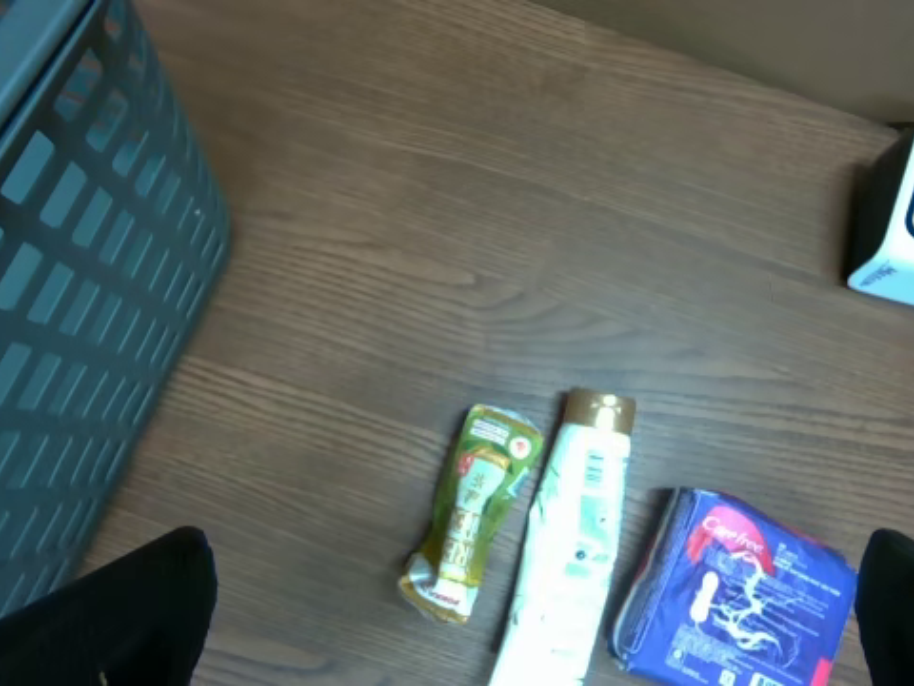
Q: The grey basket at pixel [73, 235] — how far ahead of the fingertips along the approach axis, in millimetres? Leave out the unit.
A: 181
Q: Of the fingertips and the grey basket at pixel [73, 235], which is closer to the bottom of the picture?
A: the fingertips
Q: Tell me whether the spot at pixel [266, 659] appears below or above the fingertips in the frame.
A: below
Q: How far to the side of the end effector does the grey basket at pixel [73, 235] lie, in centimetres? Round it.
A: 19 to the left
